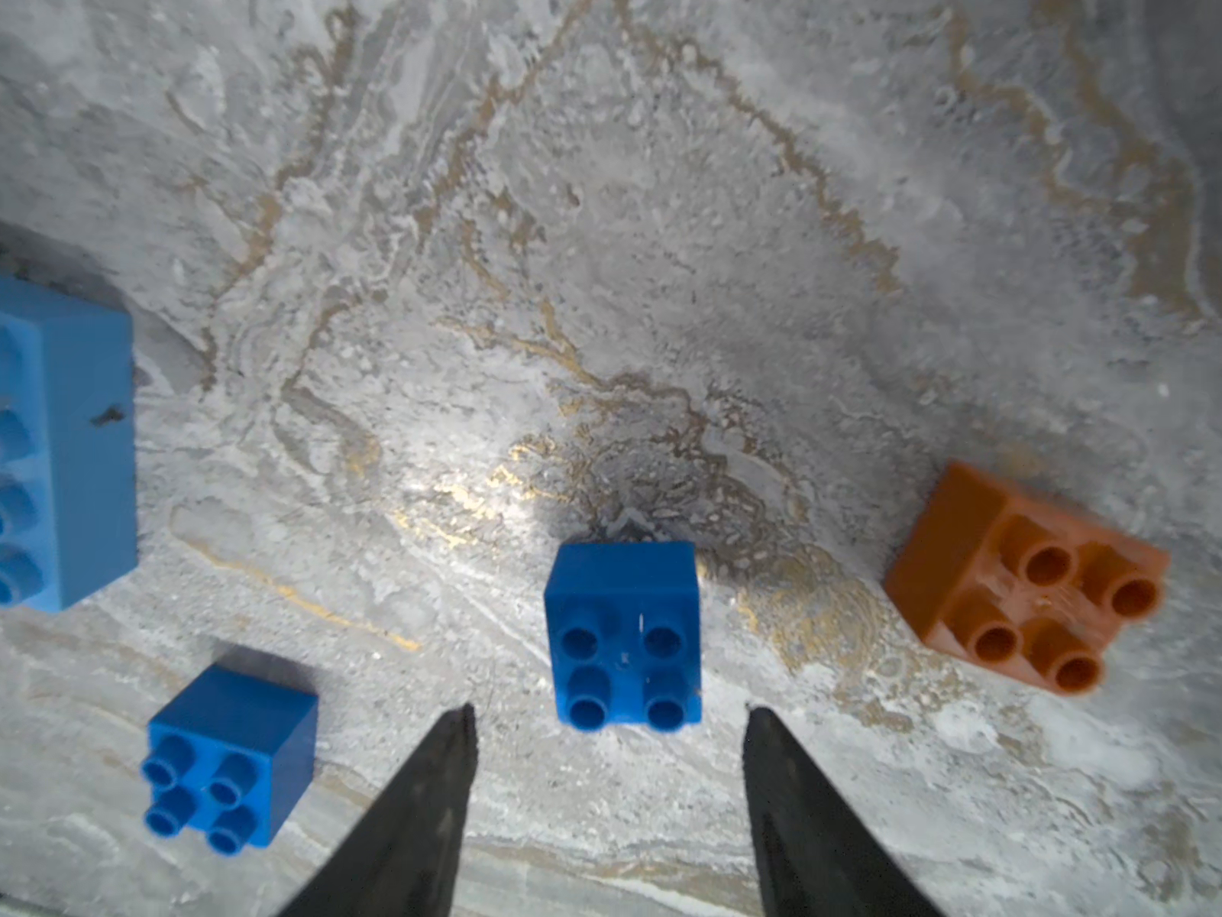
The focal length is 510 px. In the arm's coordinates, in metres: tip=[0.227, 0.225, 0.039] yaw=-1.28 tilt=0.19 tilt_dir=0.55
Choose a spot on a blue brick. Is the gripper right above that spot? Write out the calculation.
Blue brick: at (622, 636)
Where the gripper would land: (617, 706)
Error right in the image ≈ 0.000 m
Error up in the image ≈ 0.015 m
Image right, in the arm's axes = (cos(yaw), sin(yaw)) = (cos(-1.28), sin(-1.28)) = (0.287, -0.958)
Image up, in the arm's axes = (-sin(yaw), cos(yaw)) = (0.958, 0.287)
Move = error right × image right + error up × image up = 0.000 × (0.287, -0.958) + 0.015 × (0.958, 0.287) = (0.014, 0.004) m
Target = tip + move = (0.227, 0.225) + (0.014, 0.004) = (0.241, 0.229) m
Distance to move = √(0.014² + 0.004²) = 0.015 m
Lined up (within 0.02 m)? 0.015 < 0.02, so yes
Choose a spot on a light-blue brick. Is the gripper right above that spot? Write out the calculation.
Light-blue brick: at (11, 440)
Where the gripper would land: (617, 706)
Error right in the image ≈ -0.124 m
Error up in the image ≈ 0.047 m
Image right, in the arm's axes = (cos(yaw), sin(yaw)) = (cos(-1.28), sin(-1.28)) = (0.287, -0.958)
Image up, in the arm's axes = (-sin(yaw), cos(yaw)) = (0.958, 0.287)
Move = error right × image right + error up × image up = -0.124 × (0.287, -0.958) + 0.047 × (0.958, 0.287) = (0.009, 0.132) m
Target = tip + move = (0.227, 0.225) + (0.009, 0.132) = (0.236, 0.357) m
Distance to move = √(0.009² + 0.132²) = 0.132 m
Lined up (within 0.02 m)? 0.132 ≥ 0.02, so no
